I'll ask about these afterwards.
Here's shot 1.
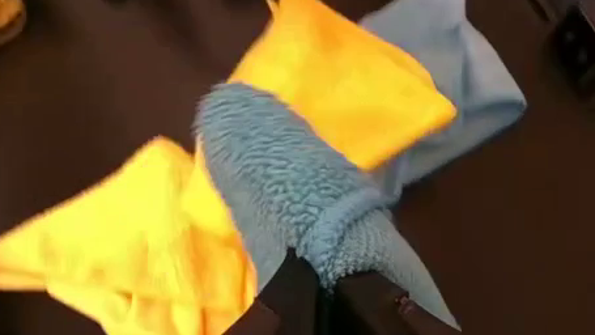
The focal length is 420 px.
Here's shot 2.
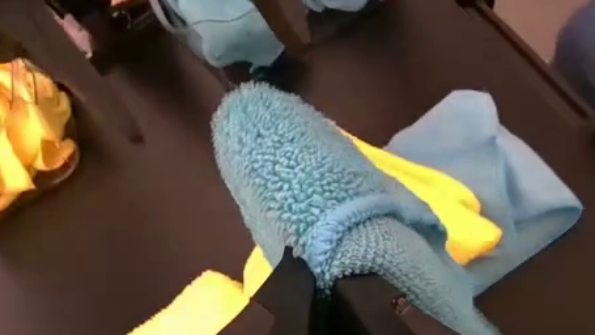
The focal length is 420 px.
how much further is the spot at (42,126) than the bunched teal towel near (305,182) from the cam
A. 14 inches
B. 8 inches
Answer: A
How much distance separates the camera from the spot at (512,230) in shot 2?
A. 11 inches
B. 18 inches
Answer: A
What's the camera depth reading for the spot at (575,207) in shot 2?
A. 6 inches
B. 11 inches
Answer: B
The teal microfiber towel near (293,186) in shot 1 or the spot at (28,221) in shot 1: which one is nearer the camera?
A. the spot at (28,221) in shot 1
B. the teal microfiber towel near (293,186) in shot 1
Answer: B
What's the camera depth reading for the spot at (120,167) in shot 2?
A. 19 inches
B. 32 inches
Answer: A
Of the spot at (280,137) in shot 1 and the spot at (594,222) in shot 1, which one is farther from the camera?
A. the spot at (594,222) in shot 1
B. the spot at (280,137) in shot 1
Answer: A
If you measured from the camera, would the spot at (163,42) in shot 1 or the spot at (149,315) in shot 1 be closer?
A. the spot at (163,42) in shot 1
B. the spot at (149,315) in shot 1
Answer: B
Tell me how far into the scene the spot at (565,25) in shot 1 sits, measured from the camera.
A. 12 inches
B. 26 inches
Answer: A
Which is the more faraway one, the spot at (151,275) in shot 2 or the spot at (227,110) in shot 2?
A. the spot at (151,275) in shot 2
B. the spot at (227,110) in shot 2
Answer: A
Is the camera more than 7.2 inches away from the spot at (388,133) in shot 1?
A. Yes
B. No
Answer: A
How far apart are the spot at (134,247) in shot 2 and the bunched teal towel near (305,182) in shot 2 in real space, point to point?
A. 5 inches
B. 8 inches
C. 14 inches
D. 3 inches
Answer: C
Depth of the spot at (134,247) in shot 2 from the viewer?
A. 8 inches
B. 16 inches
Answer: B
